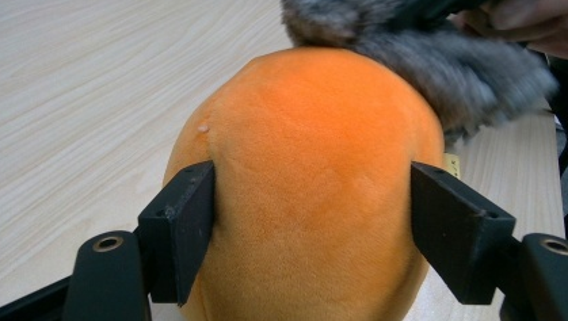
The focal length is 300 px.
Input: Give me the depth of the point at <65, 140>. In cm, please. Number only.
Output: 20.6
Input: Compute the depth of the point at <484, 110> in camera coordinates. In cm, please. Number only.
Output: 11.9
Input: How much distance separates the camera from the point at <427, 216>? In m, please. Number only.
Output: 0.082
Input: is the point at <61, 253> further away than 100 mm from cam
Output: Yes
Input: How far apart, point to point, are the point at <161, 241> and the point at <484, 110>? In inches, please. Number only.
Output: 5.0
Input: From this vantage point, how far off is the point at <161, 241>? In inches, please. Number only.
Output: 2.5
